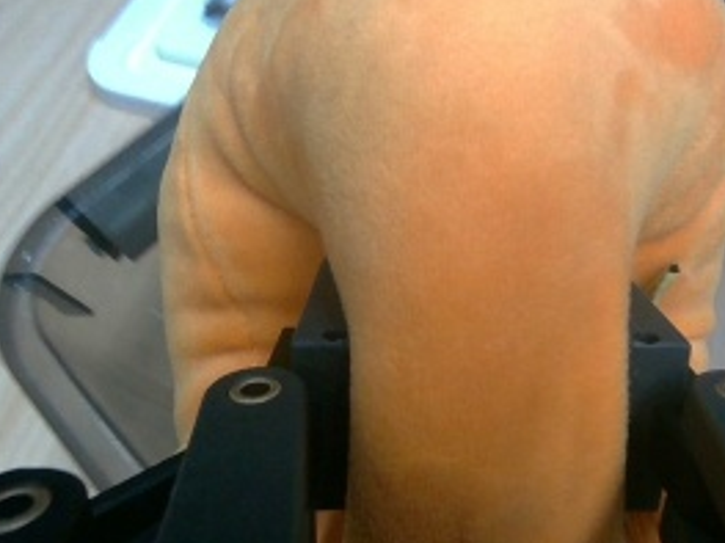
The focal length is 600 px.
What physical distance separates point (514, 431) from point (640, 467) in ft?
0.08

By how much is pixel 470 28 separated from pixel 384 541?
2.51 inches

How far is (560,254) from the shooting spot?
2.67 inches

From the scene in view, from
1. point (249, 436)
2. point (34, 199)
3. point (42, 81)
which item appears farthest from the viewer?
point (42, 81)

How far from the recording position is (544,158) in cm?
6.6

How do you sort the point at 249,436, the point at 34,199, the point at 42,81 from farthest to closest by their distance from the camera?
the point at 42,81
the point at 34,199
the point at 249,436

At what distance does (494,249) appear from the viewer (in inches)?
2.66

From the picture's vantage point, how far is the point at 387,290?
72mm

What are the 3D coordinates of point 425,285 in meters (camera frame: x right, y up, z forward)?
(0.008, -0.002, 0.070)

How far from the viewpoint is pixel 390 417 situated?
0.07 meters

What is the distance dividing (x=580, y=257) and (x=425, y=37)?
3.1 cm

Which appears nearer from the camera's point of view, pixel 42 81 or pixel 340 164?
pixel 340 164

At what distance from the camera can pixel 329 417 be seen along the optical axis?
3.23 inches

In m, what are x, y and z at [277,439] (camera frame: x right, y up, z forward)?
(-0.009, -0.018, 0.065)

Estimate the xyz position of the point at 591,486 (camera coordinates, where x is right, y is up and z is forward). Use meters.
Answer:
(0.028, -0.027, 0.071)

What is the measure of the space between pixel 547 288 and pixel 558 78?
0.02 metres

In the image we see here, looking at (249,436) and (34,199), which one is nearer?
(249,436)

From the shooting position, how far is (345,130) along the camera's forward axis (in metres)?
0.07

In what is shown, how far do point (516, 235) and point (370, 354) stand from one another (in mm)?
23

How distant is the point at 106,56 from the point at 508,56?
1.284ft

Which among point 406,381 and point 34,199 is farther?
point 34,199

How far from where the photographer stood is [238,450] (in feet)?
0.21

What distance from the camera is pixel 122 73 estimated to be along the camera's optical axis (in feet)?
1.27
